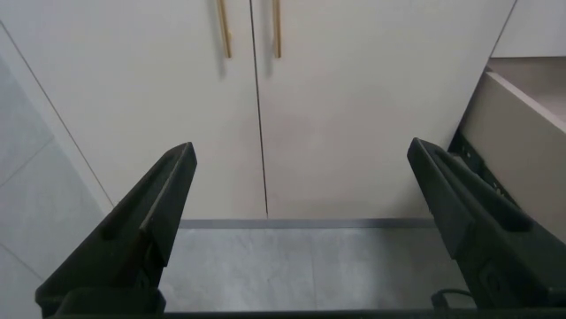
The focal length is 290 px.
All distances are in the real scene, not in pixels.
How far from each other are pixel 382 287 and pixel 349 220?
0.588 feet

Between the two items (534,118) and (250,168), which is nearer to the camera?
(534,118)

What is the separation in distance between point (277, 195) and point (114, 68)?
406mm

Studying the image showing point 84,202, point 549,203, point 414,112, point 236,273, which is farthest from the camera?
point 236,273

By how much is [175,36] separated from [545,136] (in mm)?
560

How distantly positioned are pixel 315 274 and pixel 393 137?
1.266ft

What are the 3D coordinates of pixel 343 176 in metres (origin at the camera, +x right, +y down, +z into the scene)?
(0.137, 0.032, 0.641)

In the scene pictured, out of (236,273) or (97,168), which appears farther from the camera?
(236,273)

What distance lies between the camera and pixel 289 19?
1.399 ft

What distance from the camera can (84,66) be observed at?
0.46 metres

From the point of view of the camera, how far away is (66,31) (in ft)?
1.40

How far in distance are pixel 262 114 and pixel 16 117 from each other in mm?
414

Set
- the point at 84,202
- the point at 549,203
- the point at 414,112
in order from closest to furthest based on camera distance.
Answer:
the point at 549,203 → the point at 414,112 → the point at 84,202

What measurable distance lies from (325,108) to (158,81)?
0.963 ft

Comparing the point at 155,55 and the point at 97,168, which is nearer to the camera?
the point at 155,55

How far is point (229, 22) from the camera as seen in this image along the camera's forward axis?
0.42 meters

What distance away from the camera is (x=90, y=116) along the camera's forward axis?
520mm

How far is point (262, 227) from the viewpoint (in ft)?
2.66

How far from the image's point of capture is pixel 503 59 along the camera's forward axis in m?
0.50

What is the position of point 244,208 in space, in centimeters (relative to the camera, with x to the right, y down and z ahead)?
(-9.1, 11.2, 69.8)

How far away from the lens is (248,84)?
49.1 centimetres

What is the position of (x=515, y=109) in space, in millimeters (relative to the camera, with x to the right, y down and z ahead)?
(371, -84, 451)

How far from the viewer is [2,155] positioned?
1.504ft
